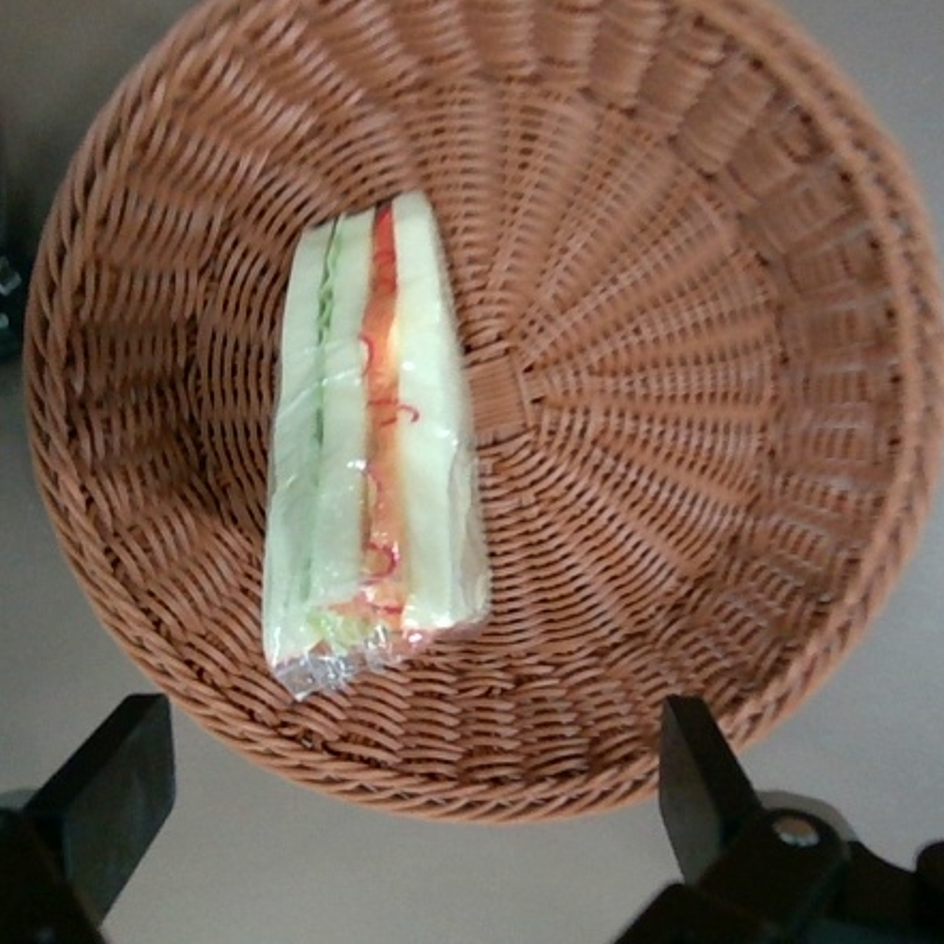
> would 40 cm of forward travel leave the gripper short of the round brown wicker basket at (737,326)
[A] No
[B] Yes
A
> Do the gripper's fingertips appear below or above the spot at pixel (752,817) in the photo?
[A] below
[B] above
B
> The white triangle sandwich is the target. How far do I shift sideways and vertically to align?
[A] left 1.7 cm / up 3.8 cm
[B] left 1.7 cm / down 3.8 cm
A
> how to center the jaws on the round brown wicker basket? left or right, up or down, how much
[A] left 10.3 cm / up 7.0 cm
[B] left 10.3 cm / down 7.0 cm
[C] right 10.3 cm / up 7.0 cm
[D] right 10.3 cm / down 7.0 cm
C
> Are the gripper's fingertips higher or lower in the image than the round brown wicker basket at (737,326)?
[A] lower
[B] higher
A
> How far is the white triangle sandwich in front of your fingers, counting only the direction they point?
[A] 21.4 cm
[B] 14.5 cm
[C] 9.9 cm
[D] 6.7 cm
D
